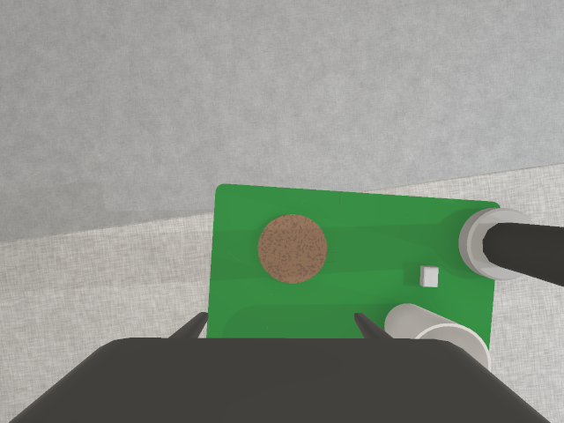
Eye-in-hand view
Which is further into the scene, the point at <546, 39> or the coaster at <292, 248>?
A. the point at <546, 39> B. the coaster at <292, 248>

A

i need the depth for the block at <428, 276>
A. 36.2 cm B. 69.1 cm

A

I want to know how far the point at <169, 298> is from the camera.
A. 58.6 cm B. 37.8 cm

B

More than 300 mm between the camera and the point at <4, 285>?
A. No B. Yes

B

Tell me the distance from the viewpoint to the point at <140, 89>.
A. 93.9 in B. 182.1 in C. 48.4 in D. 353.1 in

C

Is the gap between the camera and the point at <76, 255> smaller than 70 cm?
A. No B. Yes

B

